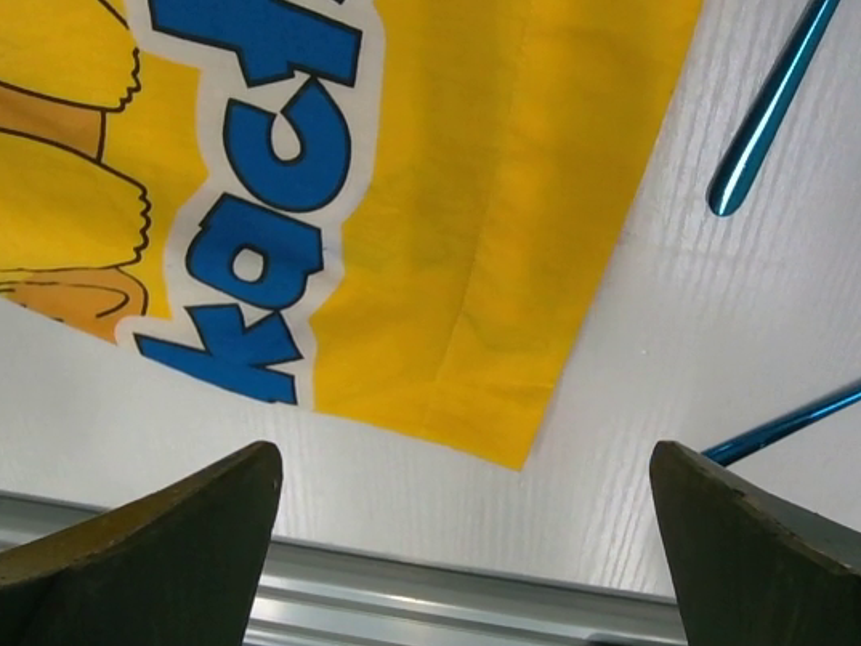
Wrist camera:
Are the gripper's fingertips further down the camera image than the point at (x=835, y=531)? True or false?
False.
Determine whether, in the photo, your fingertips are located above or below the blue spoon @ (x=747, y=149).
The fingertips appear below the blue spoon @ (x=747, y=149) in the photo.
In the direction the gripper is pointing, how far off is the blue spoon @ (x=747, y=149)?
89 mm along the approach axis.
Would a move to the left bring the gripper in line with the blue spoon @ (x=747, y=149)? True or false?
false
